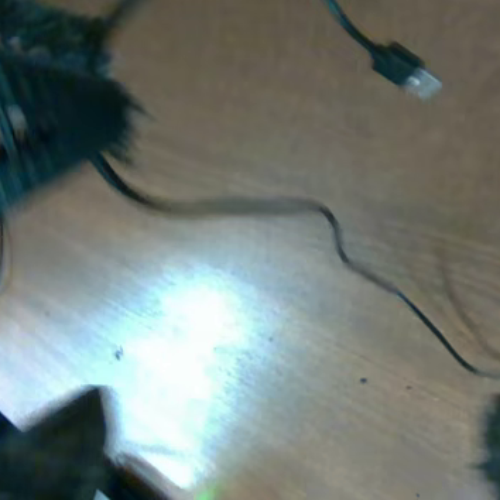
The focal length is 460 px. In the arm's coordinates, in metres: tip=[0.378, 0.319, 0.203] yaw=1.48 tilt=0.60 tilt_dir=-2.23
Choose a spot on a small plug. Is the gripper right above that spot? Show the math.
Small plug: pixel (399, 64)
Where the gripper would land: (478, 269)
Error right in the image ≈ -0.051 m
Error up in the image ≈ 0.124 m
Image right, in the arm's axes = (cos(yaw), sin(yaw)) = (cos(1.48), sin(1.48)) = (0.091, 0.996)
Image up, in the arm's axes = (-sin(yaw), cos(yaw)) = (-0.996, 0.091)
Move = error right · image right + error up · image up = -0.051 · (0.091, 0.996) + 0.124 · (-0.996, 0.091) = (-0.128, -0.040) m
Goal = tip + move = (0.378, 0.319) + (-0.128, -0.040) = (0.250, 0.279) m
Length of the move = √((-0.128)² + (-0.040)²) = 0.134 m
Lined up (within 0.02 m)? 0.134 ≥ 0.02, so no
